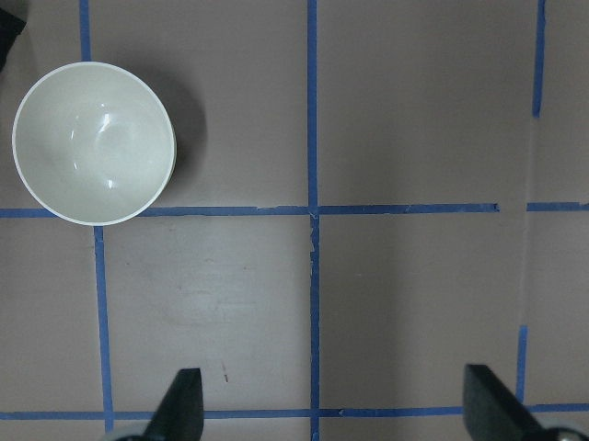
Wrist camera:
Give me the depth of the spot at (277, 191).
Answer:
18.5 in
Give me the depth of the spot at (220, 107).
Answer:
18.2 in
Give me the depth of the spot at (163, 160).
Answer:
17.9 in
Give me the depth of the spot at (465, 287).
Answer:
19.1 in
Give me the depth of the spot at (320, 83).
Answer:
18.0 in
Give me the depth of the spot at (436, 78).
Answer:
18.0 in
